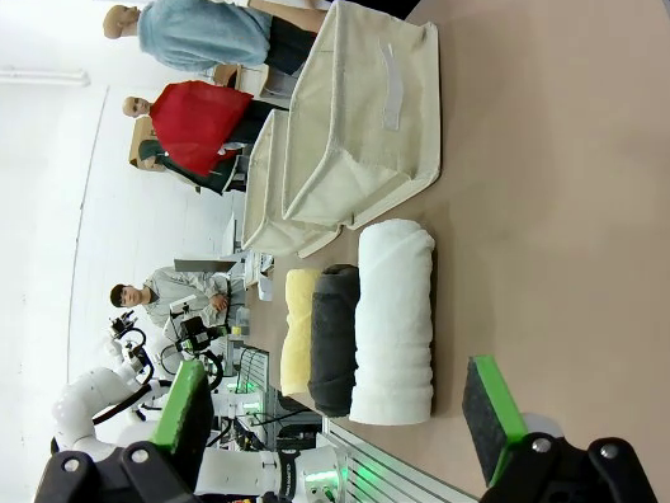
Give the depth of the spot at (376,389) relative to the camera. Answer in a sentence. From the lens, the spot at (376,389) is about 43.9 centimeters away.
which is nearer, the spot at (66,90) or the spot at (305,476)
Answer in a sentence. Of the spot at (305,476) and the spot at (66,90), the one nearer the lens is the spot at (305,476).
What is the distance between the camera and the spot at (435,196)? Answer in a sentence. The spot at (435,196) has a depth from the camera of 50.4 centimeters.
